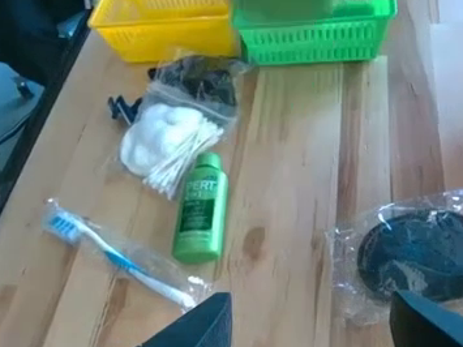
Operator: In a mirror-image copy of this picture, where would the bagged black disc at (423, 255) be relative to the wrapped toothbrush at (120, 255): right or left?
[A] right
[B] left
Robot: B
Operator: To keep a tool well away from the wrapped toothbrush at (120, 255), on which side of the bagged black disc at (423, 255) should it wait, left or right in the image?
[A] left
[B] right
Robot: B
